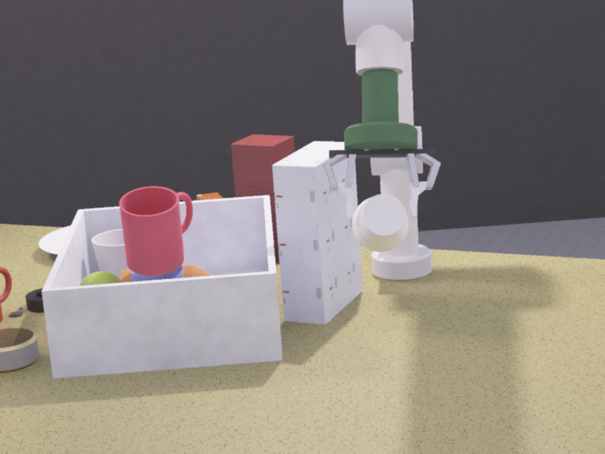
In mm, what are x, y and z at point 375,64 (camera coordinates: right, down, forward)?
(82, -182, 1482)

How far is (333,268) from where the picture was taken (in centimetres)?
186.1

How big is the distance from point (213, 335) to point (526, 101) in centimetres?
310.2

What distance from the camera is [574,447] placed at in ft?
4.685

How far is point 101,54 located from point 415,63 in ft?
3.542

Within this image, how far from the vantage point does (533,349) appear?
1.705 meters

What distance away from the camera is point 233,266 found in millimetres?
2100

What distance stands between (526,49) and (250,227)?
8.882ft

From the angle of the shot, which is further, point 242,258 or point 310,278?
point 242,258

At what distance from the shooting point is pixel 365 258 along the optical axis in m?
2.129

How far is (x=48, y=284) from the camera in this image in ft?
5.616

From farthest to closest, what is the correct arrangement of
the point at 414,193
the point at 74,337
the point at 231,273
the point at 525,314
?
the point at 231,273 → the point at 525,314 → the point at 74,337 → the point at 414,193

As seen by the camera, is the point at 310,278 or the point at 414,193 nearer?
the point at 414,193

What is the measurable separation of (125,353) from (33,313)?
31.4 centimetres

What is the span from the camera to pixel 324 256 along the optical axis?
183.1 centimetres

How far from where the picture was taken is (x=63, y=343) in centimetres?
170.8

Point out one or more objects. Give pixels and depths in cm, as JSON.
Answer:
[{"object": "cup", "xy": [380, 223], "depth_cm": 144.3}]

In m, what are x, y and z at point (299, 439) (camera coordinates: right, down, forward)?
(-0.003, 0.240, 1.494)
